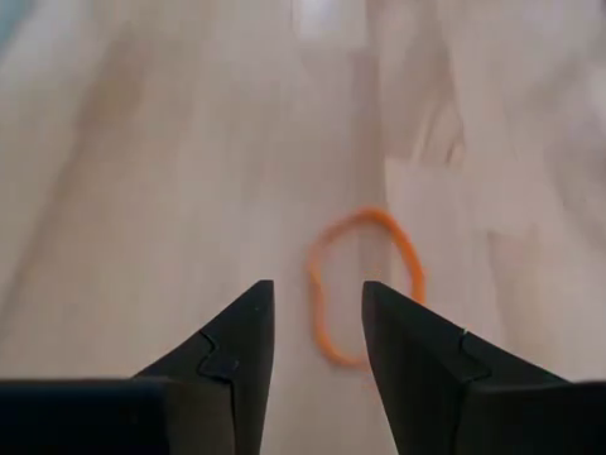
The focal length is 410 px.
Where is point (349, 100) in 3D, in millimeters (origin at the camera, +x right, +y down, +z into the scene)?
(24, -67, 219)

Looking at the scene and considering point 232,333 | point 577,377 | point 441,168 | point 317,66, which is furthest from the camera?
point 317,66

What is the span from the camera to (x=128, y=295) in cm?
14.3

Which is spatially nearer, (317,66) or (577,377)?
(577,377)

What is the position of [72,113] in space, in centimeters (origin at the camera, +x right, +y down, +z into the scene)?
(-10.4, -5.2, 17.9)

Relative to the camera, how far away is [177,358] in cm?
6.5

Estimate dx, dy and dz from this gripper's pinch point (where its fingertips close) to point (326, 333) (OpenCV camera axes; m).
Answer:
(0.004, 0.019, 0.042)

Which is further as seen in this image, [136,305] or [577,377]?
[577,377]

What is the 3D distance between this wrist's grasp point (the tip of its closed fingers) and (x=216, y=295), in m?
0.055

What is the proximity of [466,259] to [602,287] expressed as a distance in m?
0.066

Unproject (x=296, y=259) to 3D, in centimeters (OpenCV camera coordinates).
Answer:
(-0.3, 1.3, 16.5)

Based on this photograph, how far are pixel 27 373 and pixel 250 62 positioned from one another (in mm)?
175

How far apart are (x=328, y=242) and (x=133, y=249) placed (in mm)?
78

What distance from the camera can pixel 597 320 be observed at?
17.9 centimetres

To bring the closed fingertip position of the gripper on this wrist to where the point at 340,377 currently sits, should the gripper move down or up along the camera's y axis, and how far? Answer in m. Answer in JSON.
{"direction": "down", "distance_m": 0.033}

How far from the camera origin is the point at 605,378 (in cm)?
16.6

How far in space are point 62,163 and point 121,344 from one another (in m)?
0.082

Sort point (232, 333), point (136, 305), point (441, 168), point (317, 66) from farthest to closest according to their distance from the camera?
point (317, 66), point (441, 168), point (136, 305), point (232, 333)

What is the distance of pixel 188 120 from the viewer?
190 millimetres

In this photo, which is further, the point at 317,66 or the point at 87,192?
the point at 317,66

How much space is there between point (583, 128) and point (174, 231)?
0.788 feet

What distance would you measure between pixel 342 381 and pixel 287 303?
3.4cm

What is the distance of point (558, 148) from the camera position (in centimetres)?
23.3

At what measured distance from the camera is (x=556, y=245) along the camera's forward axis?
19.7cm

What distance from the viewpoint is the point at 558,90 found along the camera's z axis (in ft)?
0.858

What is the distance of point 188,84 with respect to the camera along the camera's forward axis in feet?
0.662

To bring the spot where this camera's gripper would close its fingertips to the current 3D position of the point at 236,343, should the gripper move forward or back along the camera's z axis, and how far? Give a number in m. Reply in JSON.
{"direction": "back", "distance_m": 0.040}
